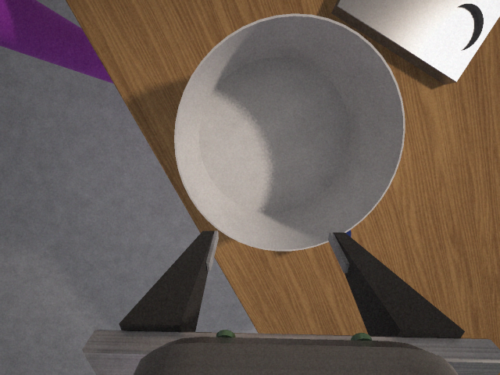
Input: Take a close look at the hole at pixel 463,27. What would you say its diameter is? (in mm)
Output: 47 mm
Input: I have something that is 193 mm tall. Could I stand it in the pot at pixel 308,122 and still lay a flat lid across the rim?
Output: no
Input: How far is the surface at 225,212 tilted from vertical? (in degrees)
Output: 3 degrees
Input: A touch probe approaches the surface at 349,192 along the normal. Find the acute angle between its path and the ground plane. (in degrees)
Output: 3 degrees
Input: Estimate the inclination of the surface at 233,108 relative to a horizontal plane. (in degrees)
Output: 0 degrees
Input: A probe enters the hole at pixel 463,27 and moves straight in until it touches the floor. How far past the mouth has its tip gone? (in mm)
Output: 6 mm
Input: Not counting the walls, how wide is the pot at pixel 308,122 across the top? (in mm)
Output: 209 mm
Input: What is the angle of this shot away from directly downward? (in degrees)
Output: 16 degrees
